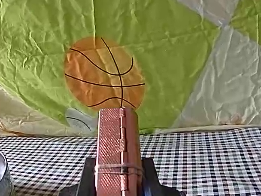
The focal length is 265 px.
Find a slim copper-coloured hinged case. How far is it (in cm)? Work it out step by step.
Pixel: (117, 180)
Edges: (95, 192), (140, 192)
Span in the image = 140 - 95 = 45 px
Actual span ≈ 1.7 cm
Depth = focal length × actual span / span in the image = 265 × 1.7 / 45 = 10.0 cm
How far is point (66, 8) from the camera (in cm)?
48.4
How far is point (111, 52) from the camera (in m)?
0.494
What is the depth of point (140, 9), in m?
0.470
